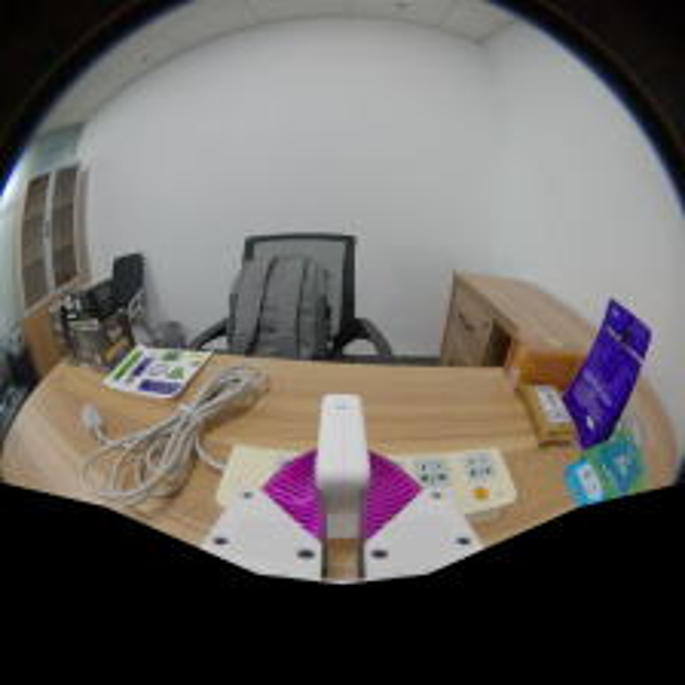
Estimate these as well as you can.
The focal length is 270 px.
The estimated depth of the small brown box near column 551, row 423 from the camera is 25 centimeters.
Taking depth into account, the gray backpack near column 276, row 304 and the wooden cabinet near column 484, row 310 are 66 centimeters apart.
